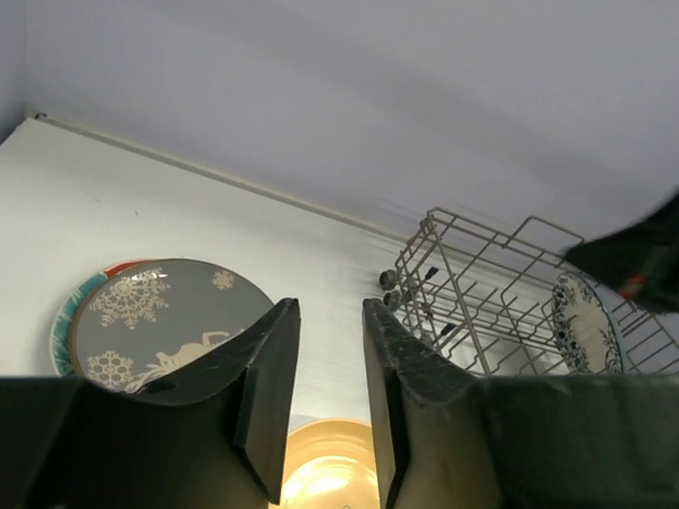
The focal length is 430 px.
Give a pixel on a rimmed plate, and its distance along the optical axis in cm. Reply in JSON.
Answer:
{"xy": [65, 317], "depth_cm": 41.6}

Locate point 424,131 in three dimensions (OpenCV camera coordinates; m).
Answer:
(0.144, -0.208, 0.720)

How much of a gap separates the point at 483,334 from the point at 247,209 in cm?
45.2

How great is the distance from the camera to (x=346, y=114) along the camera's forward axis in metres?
0.688

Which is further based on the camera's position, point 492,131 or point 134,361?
point 492,131

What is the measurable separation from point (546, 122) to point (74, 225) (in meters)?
0.735

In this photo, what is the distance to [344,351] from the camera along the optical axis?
1.887 ft

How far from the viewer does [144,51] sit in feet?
1.963

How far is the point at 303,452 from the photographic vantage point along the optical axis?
16.46 inches

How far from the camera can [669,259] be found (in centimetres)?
31.9

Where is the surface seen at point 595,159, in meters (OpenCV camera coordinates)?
(0.480, -0.178, 0.788)

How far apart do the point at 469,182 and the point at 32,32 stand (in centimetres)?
70.9

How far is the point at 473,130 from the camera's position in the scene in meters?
0.727

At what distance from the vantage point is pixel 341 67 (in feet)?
2.091

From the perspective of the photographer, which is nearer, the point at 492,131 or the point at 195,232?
the point at 195,232

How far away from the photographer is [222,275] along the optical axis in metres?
0.516

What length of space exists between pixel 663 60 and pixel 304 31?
1.868 feet

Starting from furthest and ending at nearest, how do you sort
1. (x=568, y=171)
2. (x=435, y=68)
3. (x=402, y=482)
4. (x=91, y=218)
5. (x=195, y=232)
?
(x=568, y=171), (x=435, y=68), (x=195, y=232), (x=91, y=218), (x=402, y=482)
